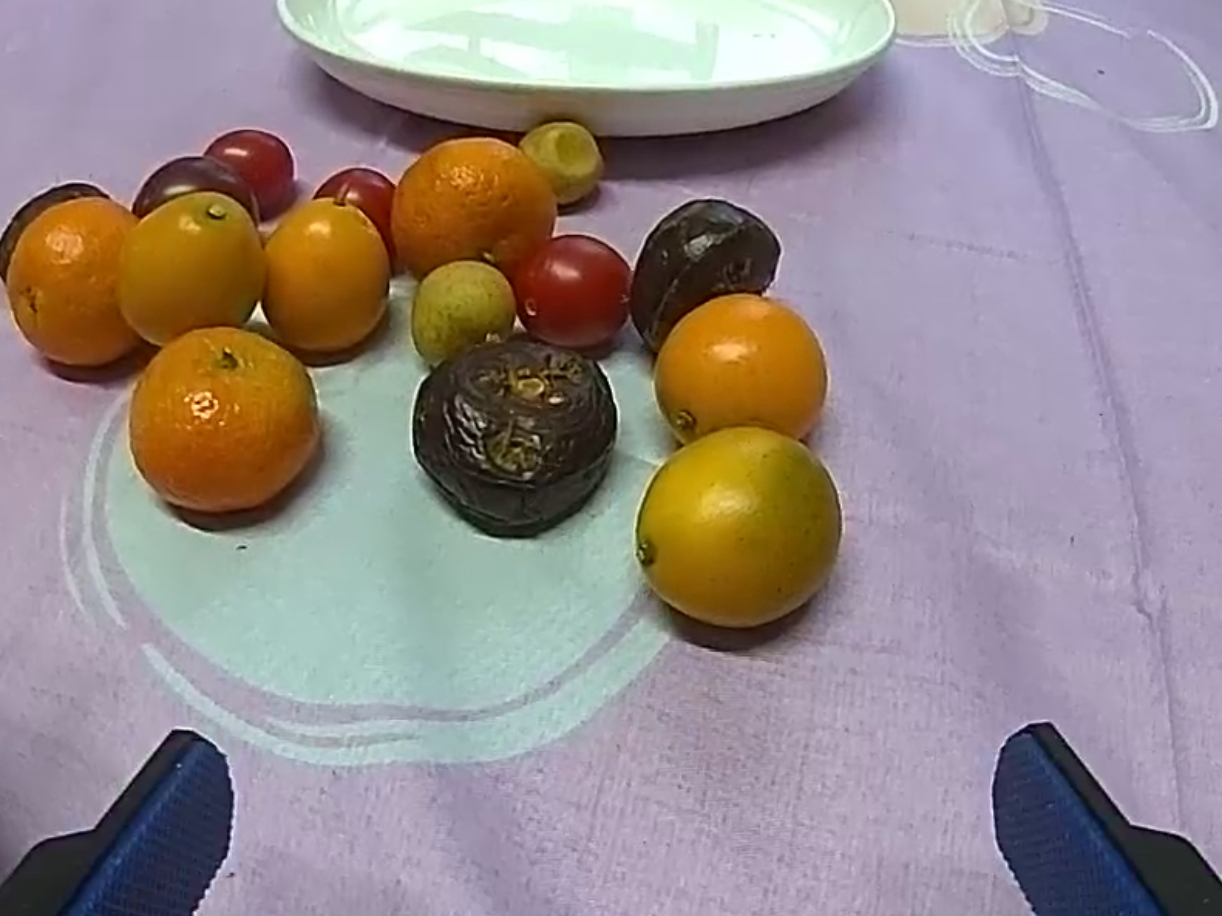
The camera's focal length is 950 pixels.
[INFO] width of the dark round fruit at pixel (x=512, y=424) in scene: 0.04 meters
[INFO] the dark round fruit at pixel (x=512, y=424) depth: 0.20 meters
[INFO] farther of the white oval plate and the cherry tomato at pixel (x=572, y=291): The white oval plate
